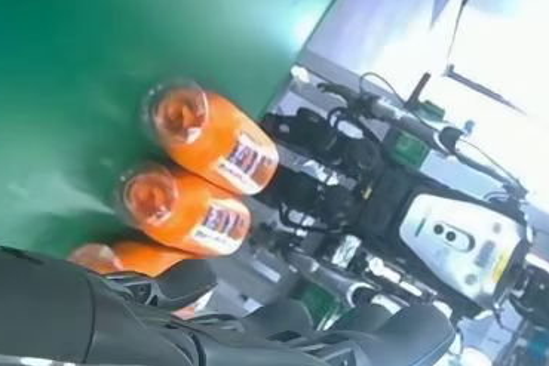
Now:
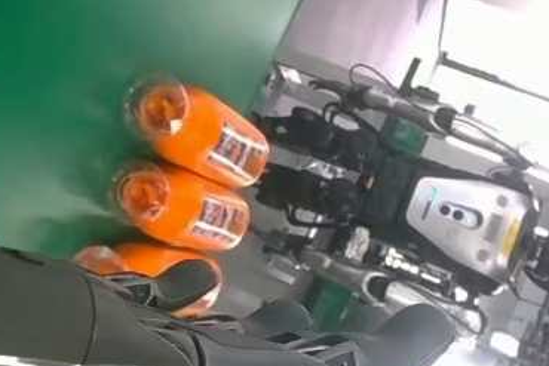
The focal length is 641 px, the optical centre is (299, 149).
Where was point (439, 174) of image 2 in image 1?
[437, 192]
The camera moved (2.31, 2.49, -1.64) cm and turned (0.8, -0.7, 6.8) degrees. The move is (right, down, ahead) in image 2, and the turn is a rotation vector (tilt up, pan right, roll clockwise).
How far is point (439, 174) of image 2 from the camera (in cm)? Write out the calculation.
In image 1: (437, 192)
Lens distortion: small
With the camera's turn undone = (437, 192) rotated by (-0.8, 0.7, -6.8) degrees = (450, 184)
Disparity in x = 450 - 439 = 11 px
Pixels from centre = 450 - 299 = 151 px
Depth = (focal length × move right - pixels from centre × move ahead) / disparity = (641 × 2.31 - 151 × (-1.64)) / 11 = (1480.71 - (-247.64)) / 11 = 1728.35 / 11 = 157.1 cm
